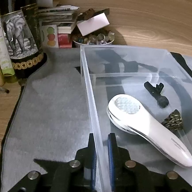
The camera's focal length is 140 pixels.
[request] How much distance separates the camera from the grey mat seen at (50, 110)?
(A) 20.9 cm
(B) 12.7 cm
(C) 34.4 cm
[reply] (A) 20.9 cm
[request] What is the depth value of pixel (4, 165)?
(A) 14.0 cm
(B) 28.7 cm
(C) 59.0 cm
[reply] (A) 14.0 cm
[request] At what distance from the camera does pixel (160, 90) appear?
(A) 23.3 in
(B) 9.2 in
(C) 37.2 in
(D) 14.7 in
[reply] (B) 9.2 in
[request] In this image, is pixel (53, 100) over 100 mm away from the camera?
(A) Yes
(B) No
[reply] (A) Yes
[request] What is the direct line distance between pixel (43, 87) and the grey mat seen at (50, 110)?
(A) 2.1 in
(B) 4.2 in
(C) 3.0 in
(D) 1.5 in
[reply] (A) 2.1 in
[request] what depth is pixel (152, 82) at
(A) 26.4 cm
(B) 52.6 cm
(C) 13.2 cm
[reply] (A) 26.4 cm
